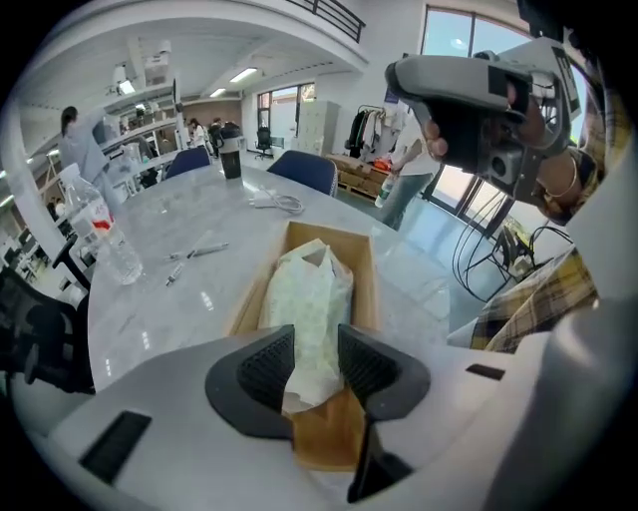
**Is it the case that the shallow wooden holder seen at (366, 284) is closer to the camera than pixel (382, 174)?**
yes

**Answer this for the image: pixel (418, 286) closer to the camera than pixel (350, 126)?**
yes

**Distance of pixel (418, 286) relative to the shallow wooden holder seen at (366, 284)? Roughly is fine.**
My estimate is 0.16 m.

